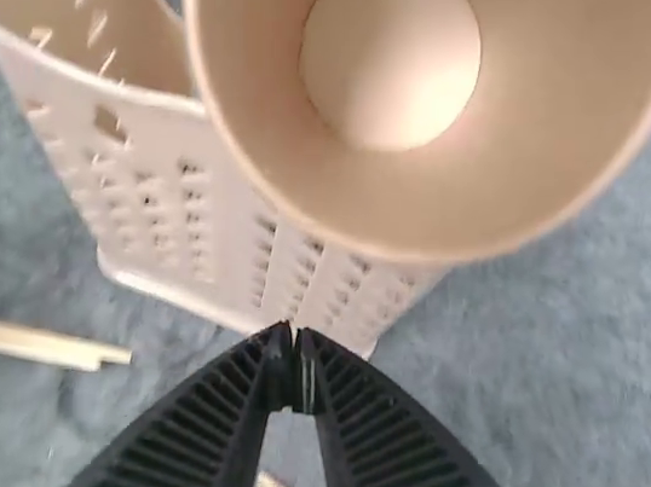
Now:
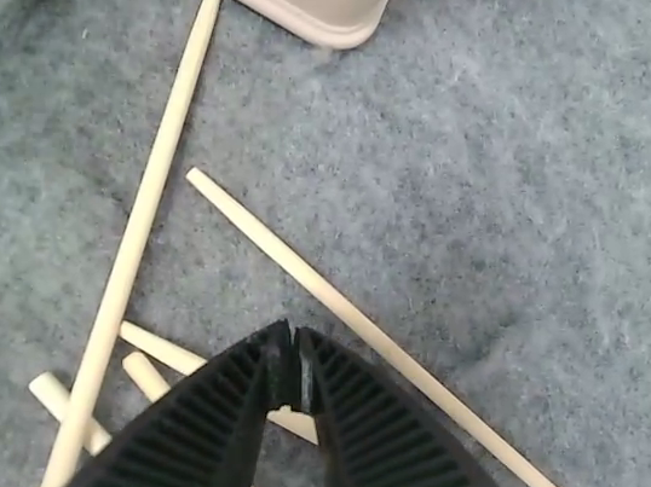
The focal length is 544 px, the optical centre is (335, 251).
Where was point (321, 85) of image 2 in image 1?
hidden
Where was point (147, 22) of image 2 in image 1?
hidden
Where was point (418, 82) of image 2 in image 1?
[408, 377]
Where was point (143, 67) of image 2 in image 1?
hidden
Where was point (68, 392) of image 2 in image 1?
out of view
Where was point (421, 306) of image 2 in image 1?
out of view
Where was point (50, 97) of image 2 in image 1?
hidden
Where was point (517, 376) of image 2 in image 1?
out of view
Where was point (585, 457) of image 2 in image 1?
out of view
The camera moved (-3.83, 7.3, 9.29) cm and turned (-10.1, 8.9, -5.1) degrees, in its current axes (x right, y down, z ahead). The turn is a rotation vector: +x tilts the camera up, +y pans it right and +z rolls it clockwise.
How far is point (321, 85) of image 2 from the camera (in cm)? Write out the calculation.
Same point in image 1: hidden, so can't triangulate
Depth by eye ~ 17.4 cm
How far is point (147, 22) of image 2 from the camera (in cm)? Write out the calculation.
Same point in image 1: hidden, so can't triangulate
Depth by eye ~ 15.8 cm
